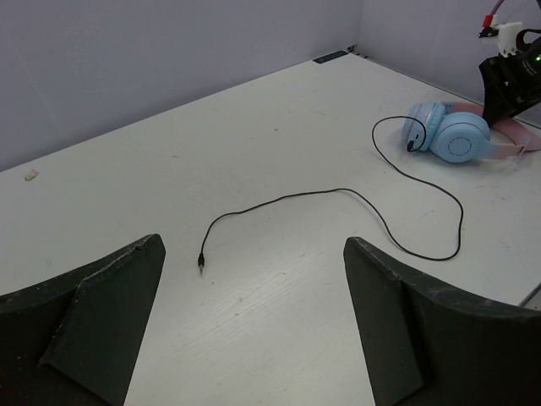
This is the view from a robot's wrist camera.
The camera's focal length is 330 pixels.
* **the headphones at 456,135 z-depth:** 52 cm
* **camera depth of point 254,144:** 64 cm
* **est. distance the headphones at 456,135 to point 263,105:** 39 cm
